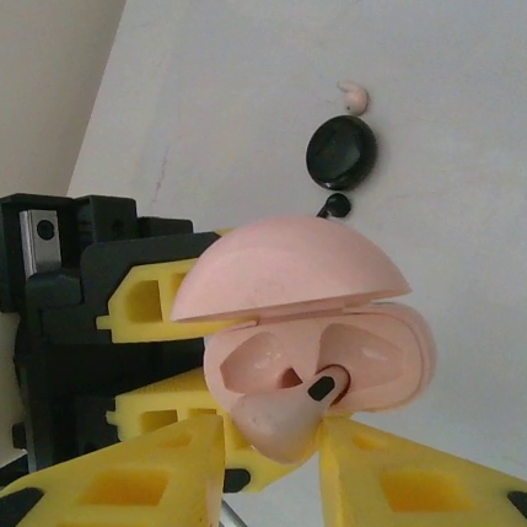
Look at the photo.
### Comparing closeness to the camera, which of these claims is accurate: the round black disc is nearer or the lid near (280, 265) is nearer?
the lid is nearer

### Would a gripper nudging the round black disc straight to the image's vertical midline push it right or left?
left

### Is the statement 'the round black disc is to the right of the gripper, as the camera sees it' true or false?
true

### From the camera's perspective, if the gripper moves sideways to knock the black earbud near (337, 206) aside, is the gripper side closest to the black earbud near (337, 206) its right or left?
right

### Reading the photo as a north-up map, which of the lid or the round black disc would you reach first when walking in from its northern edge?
the round black disc

